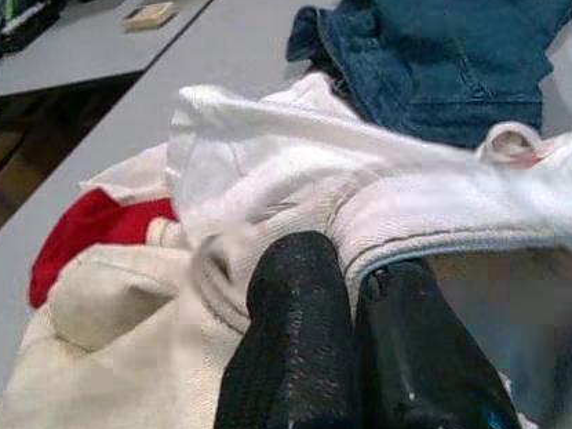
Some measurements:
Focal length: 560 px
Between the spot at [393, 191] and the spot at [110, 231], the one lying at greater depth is the spot at [110, 231].
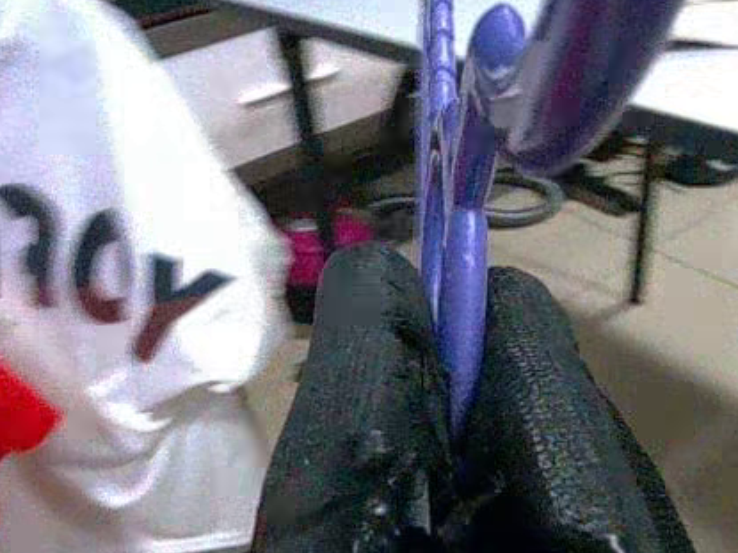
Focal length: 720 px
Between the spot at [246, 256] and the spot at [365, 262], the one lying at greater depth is the spot at [246, 256].
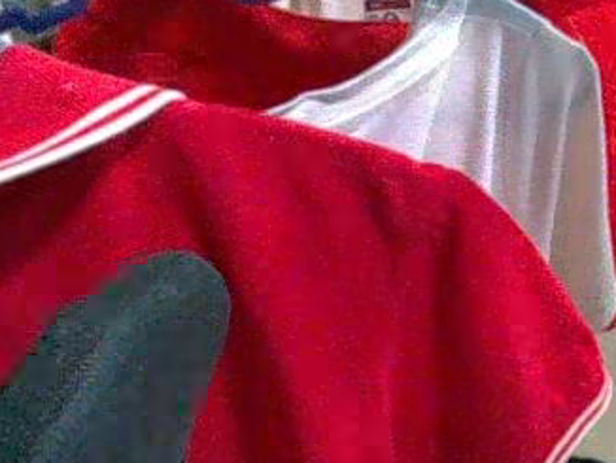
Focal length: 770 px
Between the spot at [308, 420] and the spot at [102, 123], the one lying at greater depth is the spot at [308, 420].
